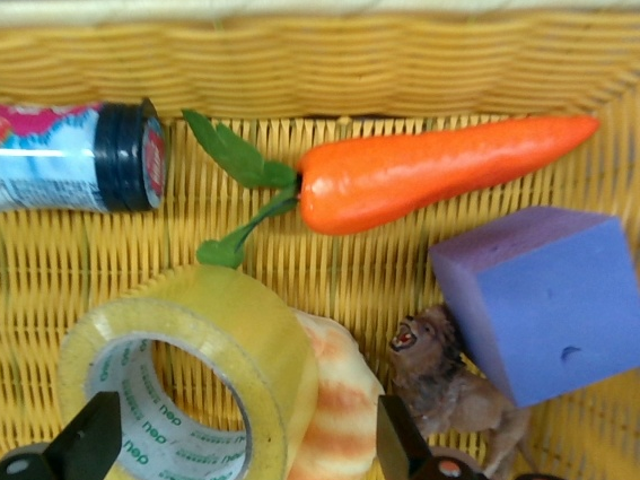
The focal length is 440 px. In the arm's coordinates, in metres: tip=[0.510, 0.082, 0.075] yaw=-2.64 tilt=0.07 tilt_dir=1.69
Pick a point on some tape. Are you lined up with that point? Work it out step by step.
Tape: at (177, 464)
Going straight down, the gripper lands at: (253, 401)
Error right in the picture ≈ -0.041 m
Error up in the picture ≈ -0.056 m
Picture right, in the arm's axes = (cos(yaw), sin(yaw)) = (cos(-2.64), sin(-2.64)) = (-0.877, -0.481)
Picture up, in the arm's axes = (-sin(yaw), cos(yaw)) = (0.481, -0.877)
Move = error right × picture right + error up × picture up = -0.041 × (-0.877, -0.481) + (-0.056) × (0.481, -0.877) = (0.009, 0.069) m
New position = tip + move = (0.510, 0.082) + (0.009, 0.069) = (0.519, 0.151) m
Length of the move = √(0.009² + 0.069²) = 0.070 m
Lined up (within 0.02 m)? 0.070 ≥ 0.02, so no
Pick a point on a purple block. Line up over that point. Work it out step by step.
Purple block: at (538, 284)
Going straight down, the gripper lands at: (253, 401)
Error right in the picture ≈ 0.112 m
Error up in the picture ≈ 0.042 m
Picture right, in the arm's axes = (cos(yaw), sin(yaw)) = (cos(-2.64), sin(-2.64)) = (-0.877, -0.481)
Picture up, in the arm's axes = (-sin(yaw), cos(yaw)) = (0.481, -0.877)
Move = error right × picture right + error up × picture up = 0.112 × (-0.877, -0.481) + 0.042 × (0.481, -0.877) = (-0.078, -0.091) m
New position = tip + move = (0.510, 0.082) + (-0.078, -0.091) = (0.432, -0.009) m
Length of the move = √((-0.078)² + (-0.091)²) = 0.120 m
Already lined up (within 0.02 m)? 0.120 ≥ 0.02, so no
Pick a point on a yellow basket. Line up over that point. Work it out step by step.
Yellow basket: at (297, 80)
Going straight down, the gripper lands at: (253, 401)
Error right in the picture ≈ 0.018 m
Error up in the picture ≈ 0.124 m
Picture right, in the arm's axes = (cos(yaw), sin(yaw)) = (cos(-2.64), sin(-2.64)) = (-0.877, -0.481)
Picture up, in the arm's axes = (-sin(yaw), cos(yaw)) = (0.481, -0.877)
Move = error right × picture right + error up × picture up = 0.018 × (-0.877, -0.481) + 0.124 × (0.481, -0.877) = (0.044, -0.117) m
New position = tip + move = (0.510, 0.082) + (0.044, -0.117) = (0.554, -0.035) m
Length of the move = √(0.044² + (-0.117)²) = 0.125 m
Already lined up (within 0.02 m)? 0.125 ≥ 0.02, so no
